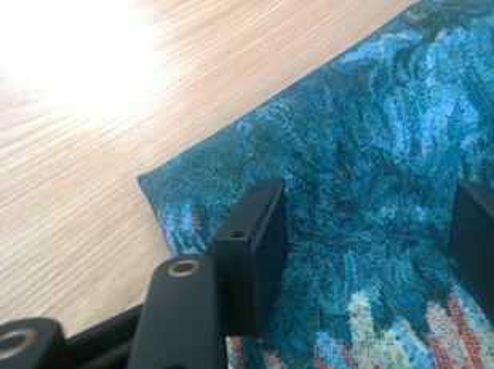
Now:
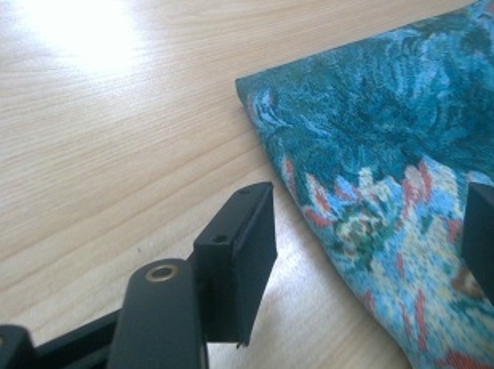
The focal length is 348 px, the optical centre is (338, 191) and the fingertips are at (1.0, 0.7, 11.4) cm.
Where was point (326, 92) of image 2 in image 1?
[284, 186]
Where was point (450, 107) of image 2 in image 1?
[484, 163]
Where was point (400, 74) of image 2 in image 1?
[396, 117]
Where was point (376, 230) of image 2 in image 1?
out of view
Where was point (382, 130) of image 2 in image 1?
[380, 220]
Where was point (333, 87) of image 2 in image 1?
[292, 173]
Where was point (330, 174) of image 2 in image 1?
[303, 338]
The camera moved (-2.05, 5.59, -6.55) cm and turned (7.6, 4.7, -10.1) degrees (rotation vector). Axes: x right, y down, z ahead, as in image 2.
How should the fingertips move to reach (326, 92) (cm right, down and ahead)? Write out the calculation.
Same point in image 1: (284, 186)
Lens distortion: small
Corrected for the turn = (284, 186) rotated by (-7.6, -4.7, 10.1) degrees = (252, 220)
Parallax in y = 220 − 92 = 128 px
Pixels from centre = 220 − 191 = 29 px
Depth = (focal length × move down − pixels from centre × move ahead) ÷ parallax = (348 × 5.59 − 29 × (-6.55)) ÷ 128 = (1945.32 − (-189.95)) ÷ 128 = 2135.27 ÷ 128 = 16.7 cm
Right of the camera = (x − centre x) × depth ÷ focal length = (326 − 338) × 16.7 ÷ 348 = -0.6 cm
Down from the camera = (y − centre y) × depth ÷ focal length = (92 − 191) × 16.7 ÷ 348 = -4.8 cm
From the fingertips = (right, down, depth) − fingertips = (-0.6, -4.8, 16.7) − (1.0, 0.7, 11.4) = (-1.6, -5.5, 5.3) cm
Would closing now pinch that exact spot? no
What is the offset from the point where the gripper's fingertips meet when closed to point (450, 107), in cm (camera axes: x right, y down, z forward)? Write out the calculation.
Same point in image 1: (484, 163)
Lens distortion: small
Corrected for the turn = (484, 163) rotated by (-7.6, -4.7, 10.1) degrees = (450, 232)
Parallax in y = 232 − 107 = 125 px
Pixels from centre = 232 − 191 = 41 px
Depth = (focal length × move down − pixels from centre × move ahead) ÷ parallax = (348 × 5.59 − 41 × (-6.55)) ÷ 125 = (1945.32 − (-268.55)) ÷ 125 = 2213.87 ÷ 125 = 17.7 cm
Right of the camera = (x − centre x) × depth ÷ focal length = (450 − 338) × 17.7 ÷ 348 = 5.7 cm
Down from the camera = (y − centre y) × depth ÷ focal length = (107 − 191) × 17.7 ÷ 348 = -4.3 cm
From the fingertips = (right, down, depth) − fingertips = (5.7, -4.3, 17.7) − (1.0, 0.7, 11.4) = (4.7, -5.0, 6.3) cm
Would closing now pinch that exact spot? no
